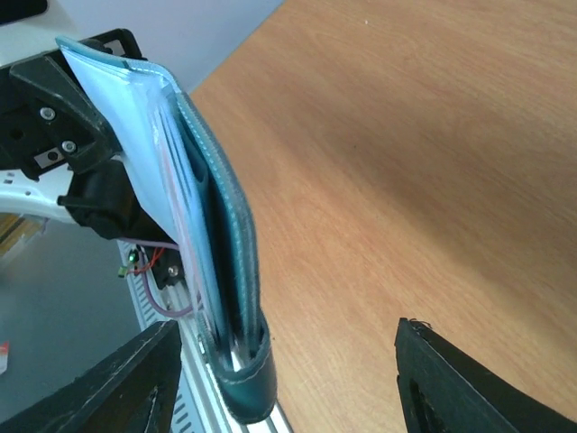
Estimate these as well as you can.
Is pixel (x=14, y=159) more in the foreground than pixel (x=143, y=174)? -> no
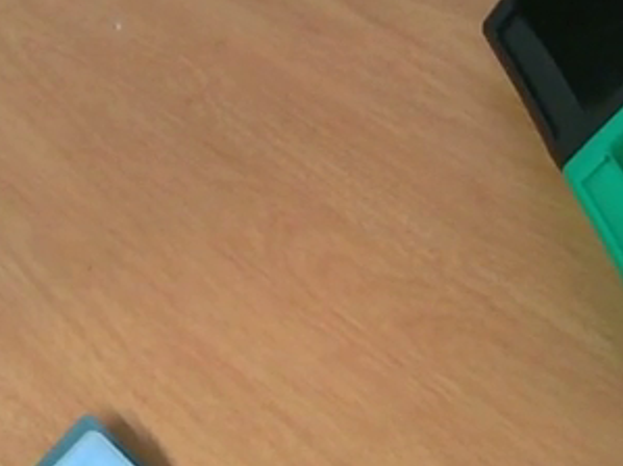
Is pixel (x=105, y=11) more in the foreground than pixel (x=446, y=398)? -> no
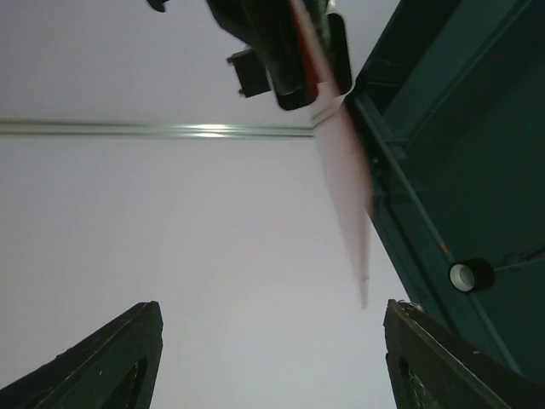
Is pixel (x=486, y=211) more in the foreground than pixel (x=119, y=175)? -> no
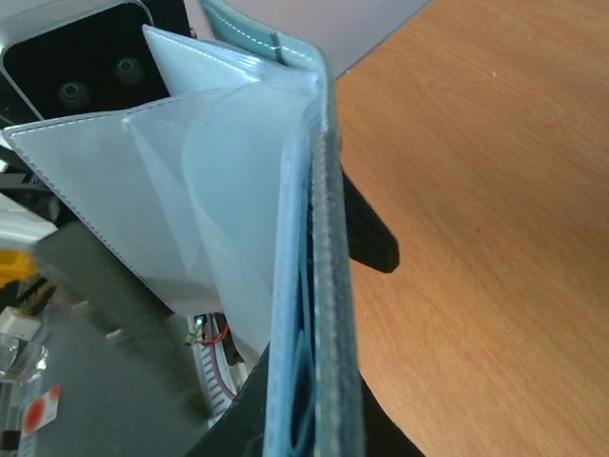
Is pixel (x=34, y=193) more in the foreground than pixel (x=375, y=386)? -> yes
